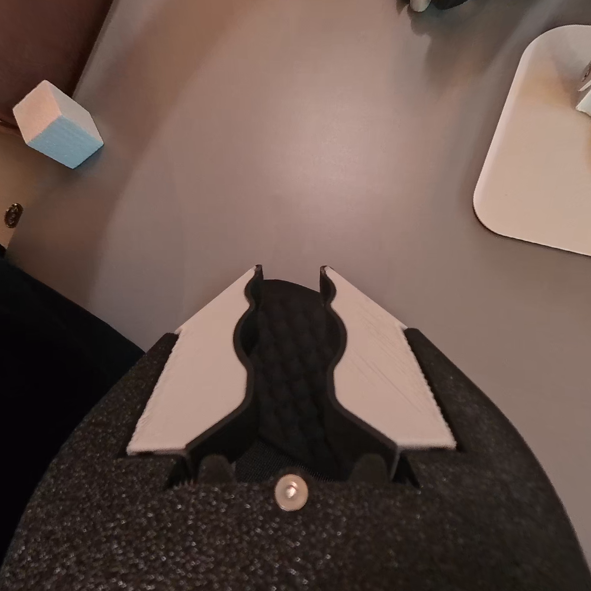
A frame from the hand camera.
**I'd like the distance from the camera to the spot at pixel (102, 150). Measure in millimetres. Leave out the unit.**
340

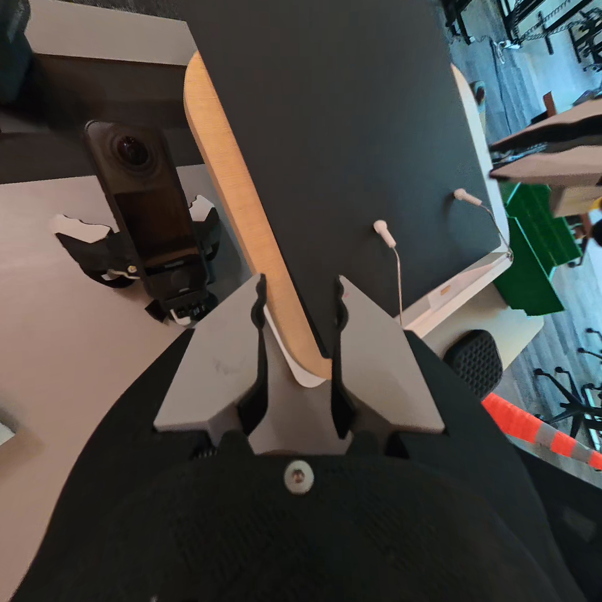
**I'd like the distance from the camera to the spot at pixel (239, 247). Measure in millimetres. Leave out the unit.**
339

